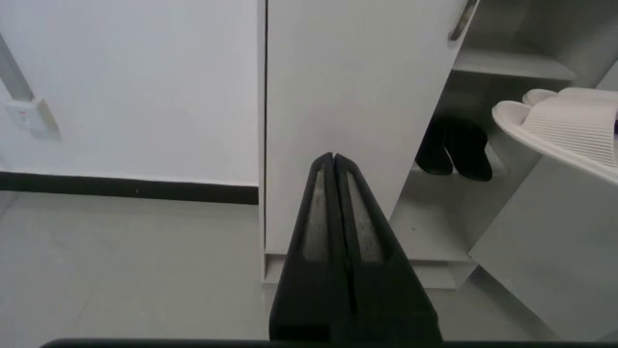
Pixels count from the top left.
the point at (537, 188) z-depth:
0.482 metres
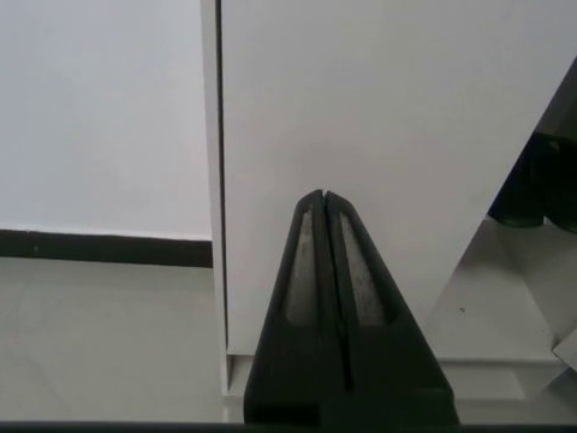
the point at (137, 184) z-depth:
0.567 metres
